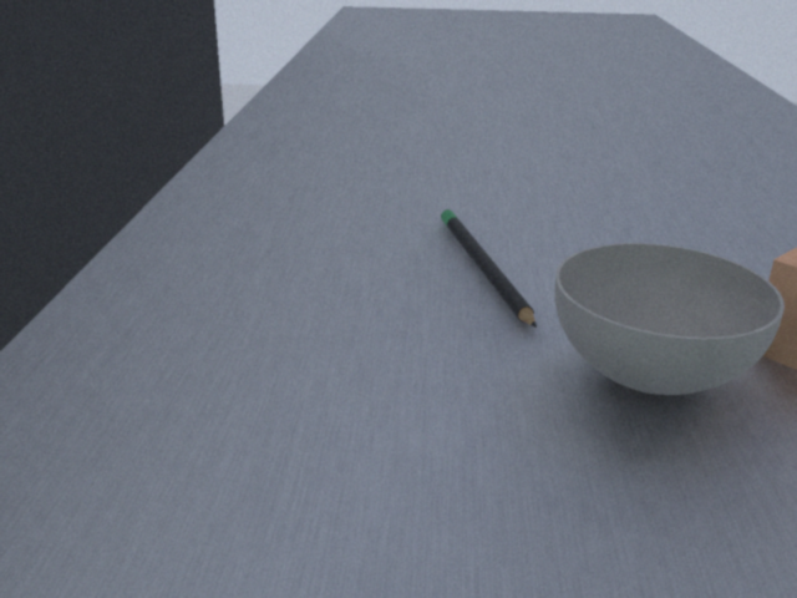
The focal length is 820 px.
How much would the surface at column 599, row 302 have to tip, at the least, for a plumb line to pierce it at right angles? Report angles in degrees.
55°.

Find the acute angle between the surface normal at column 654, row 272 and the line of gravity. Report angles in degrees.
76°.

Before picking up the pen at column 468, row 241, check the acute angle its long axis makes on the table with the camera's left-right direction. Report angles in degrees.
77°.

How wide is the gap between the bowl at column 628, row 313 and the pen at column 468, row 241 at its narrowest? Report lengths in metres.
0.021 m.

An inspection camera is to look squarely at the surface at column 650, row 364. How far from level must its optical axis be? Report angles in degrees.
15°.

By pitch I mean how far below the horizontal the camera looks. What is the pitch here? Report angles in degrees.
27°.

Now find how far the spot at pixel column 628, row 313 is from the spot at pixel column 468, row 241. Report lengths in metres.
0.113 m.

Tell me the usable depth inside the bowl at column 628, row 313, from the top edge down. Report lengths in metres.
0.035 m.

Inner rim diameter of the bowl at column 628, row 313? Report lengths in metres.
0.086 m.

